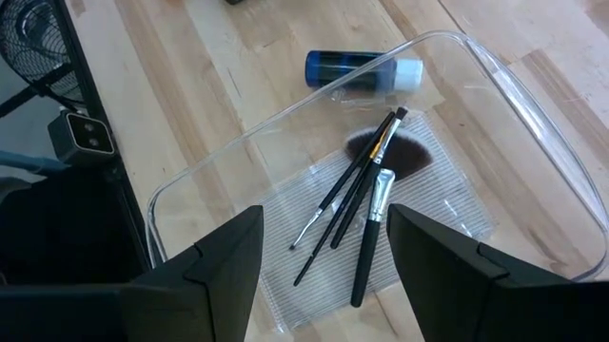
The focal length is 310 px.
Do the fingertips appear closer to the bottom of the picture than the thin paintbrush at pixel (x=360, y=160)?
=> Yes.
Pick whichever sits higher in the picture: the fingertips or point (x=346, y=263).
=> In the picture, the fingertips appear higher than point (x=346, y=263).
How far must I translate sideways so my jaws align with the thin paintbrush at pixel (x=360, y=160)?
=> Lining my fingers up with the thin paintbrush at pixel (x=360, y=160) takes a sideways move of 0.039 m right.
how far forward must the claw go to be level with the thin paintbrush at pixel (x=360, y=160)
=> For the fingertips to be even with the thin paintbrush at pixel (x=360, y=160), the arm must advance 0.161 m.
